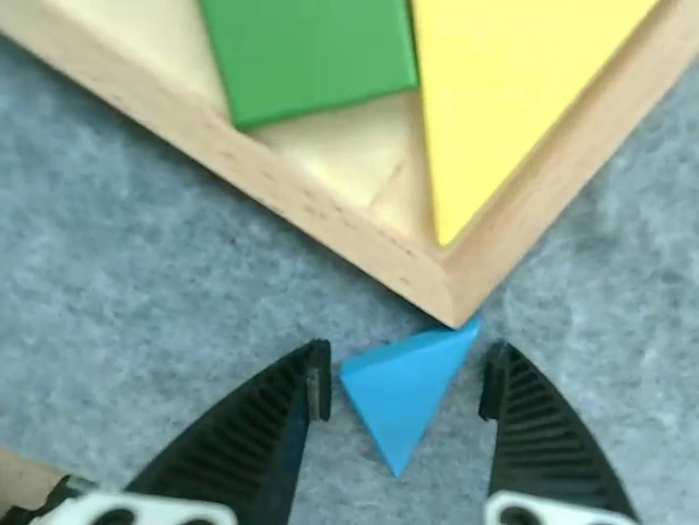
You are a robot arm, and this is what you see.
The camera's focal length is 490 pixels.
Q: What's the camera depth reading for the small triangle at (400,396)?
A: approximately 11 centimeters
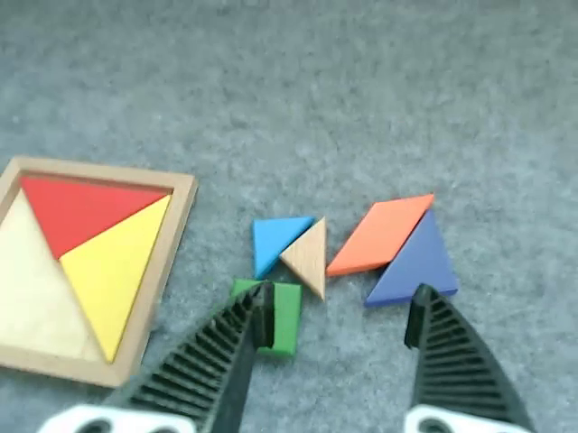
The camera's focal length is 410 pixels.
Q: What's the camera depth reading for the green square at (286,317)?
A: approximately 20 centimeters
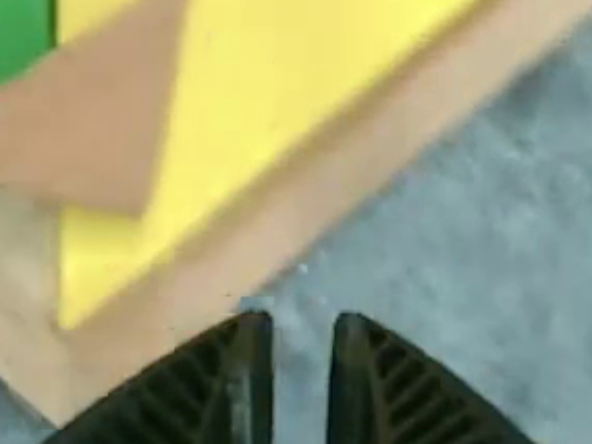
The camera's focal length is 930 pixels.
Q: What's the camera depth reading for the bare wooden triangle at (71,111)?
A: approximately 12 centimeters
